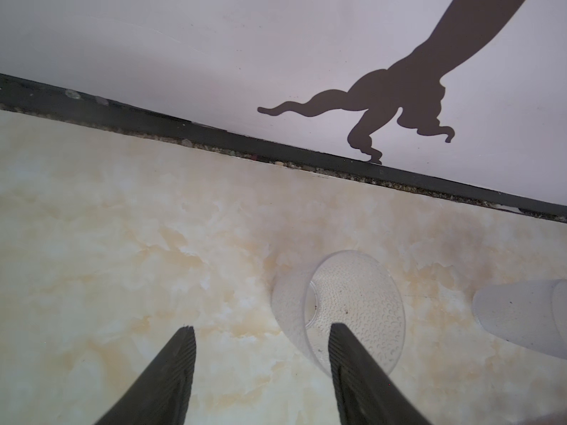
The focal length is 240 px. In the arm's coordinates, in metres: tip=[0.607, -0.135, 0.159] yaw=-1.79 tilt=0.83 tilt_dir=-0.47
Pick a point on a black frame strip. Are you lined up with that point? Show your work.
Black frame strip: at (18, 95)
Where the gripper would land if lowered straight down: (219, 313)
Error right in the image ~ -0.203 m
Error up in the image ~ 0.187 m
Image right, in the arm's axes = (cos(yaw), sin(yaw)) = (cos(-1.79), sin(-1.79)) = (-0.217, -0.976)
Image up, in the arm's axes = (-sin(yaw), cos(yaw)) = (0.976, -0.217)
Move = error right * image right + error up * image up = -0.203 * (-0.217, -0.976) + 0.187 * (0.976, -0.217) = (0.227, 0.158) m
Goal = tip + move = (0.607, -0.135) + (0.227, 0.158) = (0.834, 0.023) m
Distance to move = sqrt(0.227**2 + 0.158**2) = 0.277 m
Lined up (within 0.02 m)? 0.277 >= 0.02, so no
